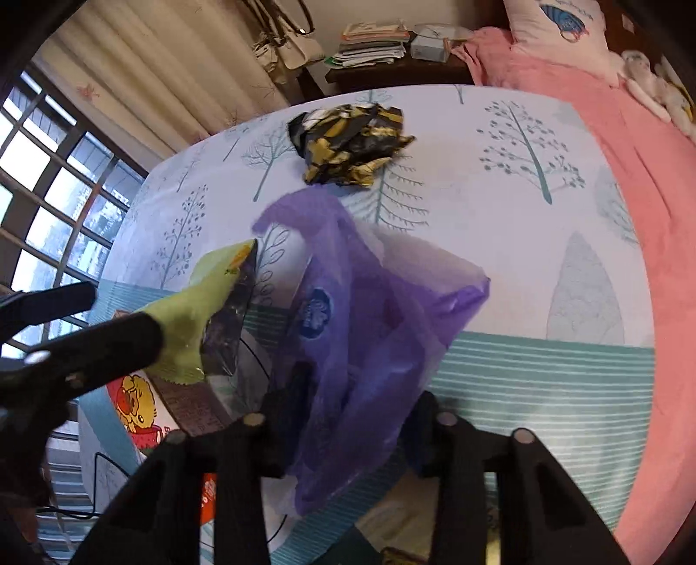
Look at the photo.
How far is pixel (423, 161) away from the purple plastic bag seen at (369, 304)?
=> 13.7 cm.
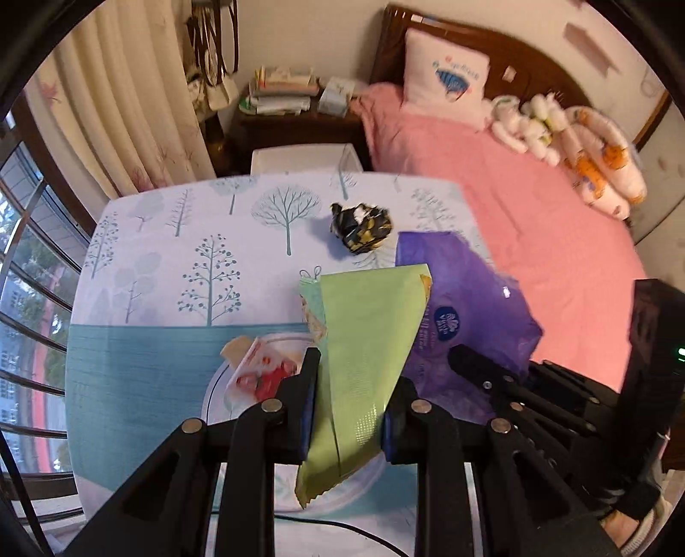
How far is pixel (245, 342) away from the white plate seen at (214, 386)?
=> 6.5 cm.
